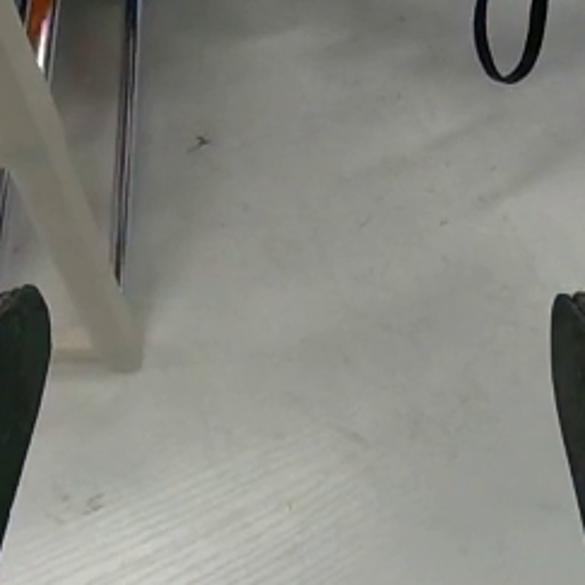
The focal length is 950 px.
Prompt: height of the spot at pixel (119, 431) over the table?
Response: 0 mm

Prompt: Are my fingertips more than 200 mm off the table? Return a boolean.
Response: true

